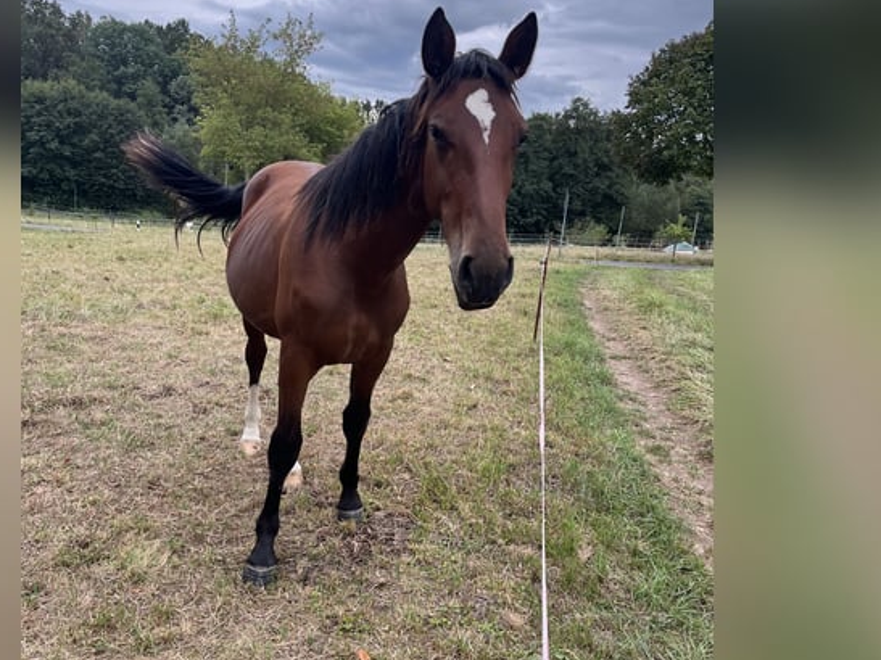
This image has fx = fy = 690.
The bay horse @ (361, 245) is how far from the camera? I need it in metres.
approx. 2.04 m

